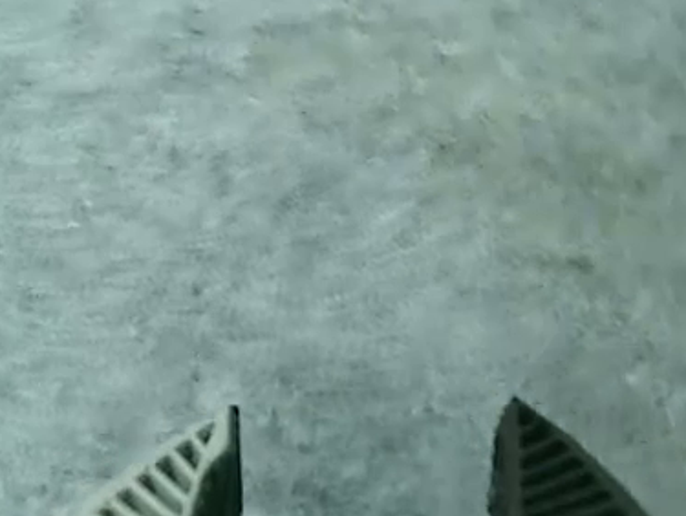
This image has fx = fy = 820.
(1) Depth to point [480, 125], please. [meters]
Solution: The camera is 0.19m from point [480, 125].
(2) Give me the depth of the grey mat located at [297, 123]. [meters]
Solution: I'd say 0.18m.
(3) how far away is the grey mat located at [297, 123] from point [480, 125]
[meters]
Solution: I'd say 0.04m.
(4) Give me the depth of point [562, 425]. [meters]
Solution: It's roughly 0.17m from the lens.
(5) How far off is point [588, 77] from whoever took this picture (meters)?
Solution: Depth: 0.19m.
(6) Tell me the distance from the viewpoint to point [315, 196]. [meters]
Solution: Maybe 0.18m.
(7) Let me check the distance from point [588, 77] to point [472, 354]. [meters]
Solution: It's about 0.07m.
